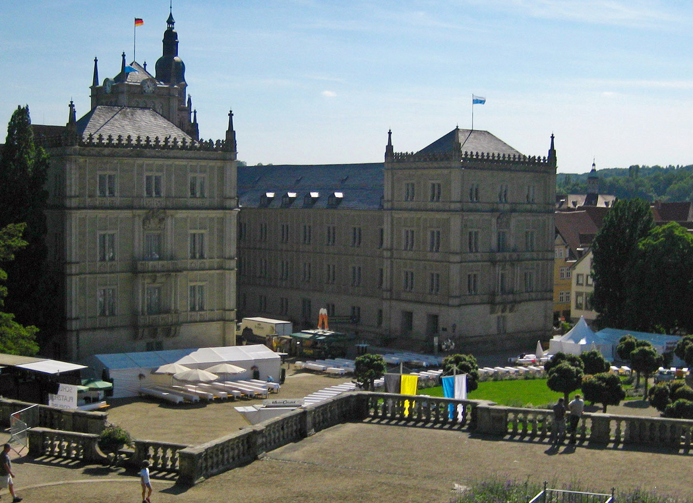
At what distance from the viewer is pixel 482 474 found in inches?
956

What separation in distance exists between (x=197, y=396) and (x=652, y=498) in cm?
3614

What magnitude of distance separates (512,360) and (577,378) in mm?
19968

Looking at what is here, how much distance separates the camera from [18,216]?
185ft

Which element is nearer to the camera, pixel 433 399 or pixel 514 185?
pixel 433 399

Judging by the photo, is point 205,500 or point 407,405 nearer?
point 205,500

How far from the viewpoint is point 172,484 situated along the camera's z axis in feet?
82.0

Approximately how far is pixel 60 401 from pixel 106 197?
23.2 m

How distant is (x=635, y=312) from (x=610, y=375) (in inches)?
1296

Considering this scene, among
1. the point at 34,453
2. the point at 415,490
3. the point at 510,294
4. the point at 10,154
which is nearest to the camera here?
the point at 415,490

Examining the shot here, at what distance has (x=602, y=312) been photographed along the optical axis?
3095 inches

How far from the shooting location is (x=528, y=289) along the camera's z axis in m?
78.2

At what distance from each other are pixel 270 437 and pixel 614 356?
4302cm

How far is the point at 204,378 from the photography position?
180 ft

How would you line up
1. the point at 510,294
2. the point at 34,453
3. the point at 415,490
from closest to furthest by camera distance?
the point at 415,490 → the point at 34,453 → the point at 510,294

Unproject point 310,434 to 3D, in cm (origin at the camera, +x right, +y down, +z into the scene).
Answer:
(-100, 515, 2893)

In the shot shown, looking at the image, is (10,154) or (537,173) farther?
(537,173)

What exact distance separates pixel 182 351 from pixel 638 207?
39.0m

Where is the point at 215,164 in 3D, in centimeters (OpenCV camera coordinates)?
(-783, -522, 6218)

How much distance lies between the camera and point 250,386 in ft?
183

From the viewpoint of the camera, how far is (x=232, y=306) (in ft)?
208

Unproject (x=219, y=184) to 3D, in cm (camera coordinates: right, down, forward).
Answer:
(-763, -401, 6249)

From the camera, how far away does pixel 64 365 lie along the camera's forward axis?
40104 mm
